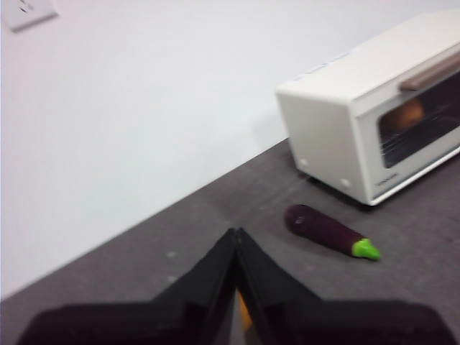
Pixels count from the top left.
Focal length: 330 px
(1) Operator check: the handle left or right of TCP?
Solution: right
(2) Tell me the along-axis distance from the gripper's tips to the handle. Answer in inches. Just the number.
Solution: 13.7
